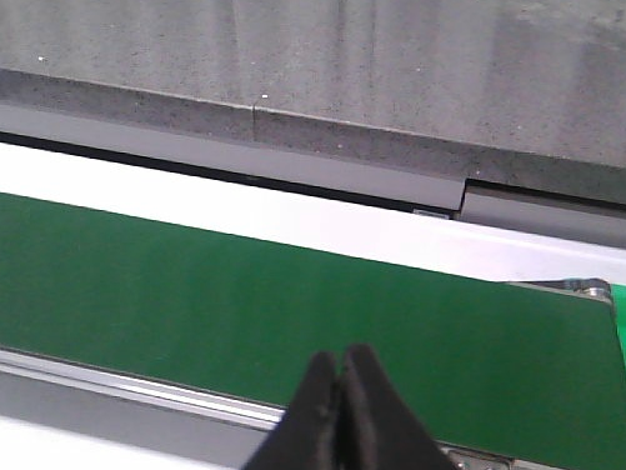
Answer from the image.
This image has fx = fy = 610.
**What's the distance from my viewpoint to the dark green conveyor belt seen at column 254, row 305? [centimeters]**
42.8

**Estimate the camera's range to the surface at column 155, row 296. [centimeters]**
43.1

**Say the depth of the surface at column 294, row 344. [centimeters]**
40.2

**Depth to the surface at column 606, row 58, please. [centimeters]**
77.9

**Identify whichever of the surface at column 220, row 258 and the surface at column 266, row 24 lies farther from the camera.**
surface at column 266, row 24

**Compute the depth of the surface at column 155, row 44 in camera coordinates. [centimeters]**
73.0

**depth of the surface at column 103, row 68
[centimeters]**
66.8

